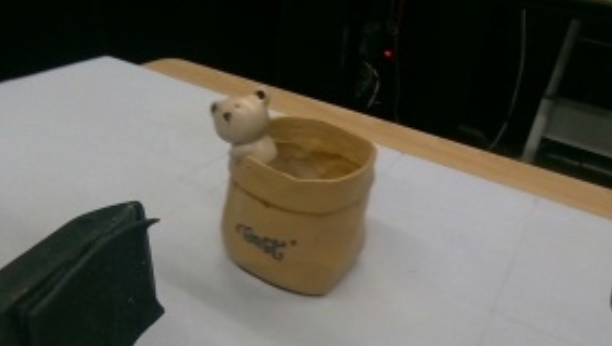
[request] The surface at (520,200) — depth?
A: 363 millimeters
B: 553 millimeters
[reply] A
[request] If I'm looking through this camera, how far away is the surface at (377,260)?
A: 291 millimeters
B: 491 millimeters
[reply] A
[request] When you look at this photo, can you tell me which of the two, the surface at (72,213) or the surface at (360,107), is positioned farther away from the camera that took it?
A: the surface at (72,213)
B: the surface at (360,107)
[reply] B
